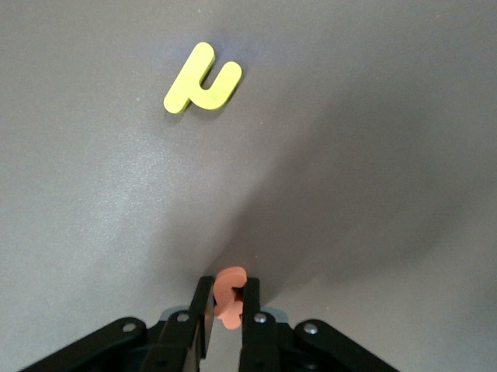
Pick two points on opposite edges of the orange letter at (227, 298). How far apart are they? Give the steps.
Physical size ~ 3.1 cm
Endpoints: (224, 325), (232, 266)
Apparent size = sqrt((232 - 224)**2 + (325 - 266)**2) = 60 px
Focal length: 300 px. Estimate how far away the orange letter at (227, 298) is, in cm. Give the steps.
Depth = focal length * physical size / apparent size = 300 * 3.1 / 60 = 15.5 cm
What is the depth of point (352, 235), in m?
0.15
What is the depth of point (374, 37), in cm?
13.8
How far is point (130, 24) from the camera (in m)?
0.13
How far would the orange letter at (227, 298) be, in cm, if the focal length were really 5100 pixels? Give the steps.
Depth = focal length * physical size / apparent size = 5100 * 3.1 / 60 = 263.5 cm
